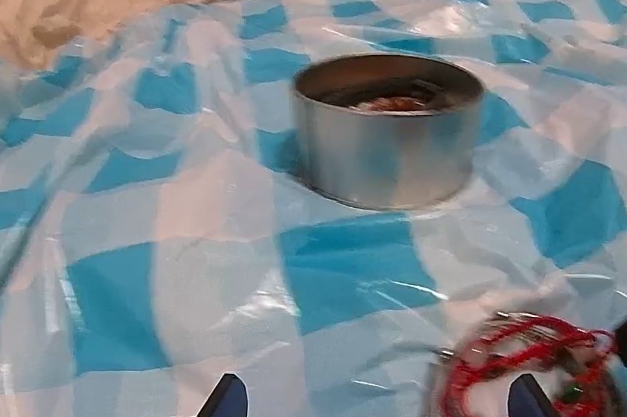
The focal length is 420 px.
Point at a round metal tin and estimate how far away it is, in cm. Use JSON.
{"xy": [385, 134], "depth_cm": 17.4}
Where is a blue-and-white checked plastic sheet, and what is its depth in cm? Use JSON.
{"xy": [104, 271], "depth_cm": 15.7}
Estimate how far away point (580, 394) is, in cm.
12.8
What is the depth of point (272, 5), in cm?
45.1
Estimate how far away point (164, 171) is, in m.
0.21
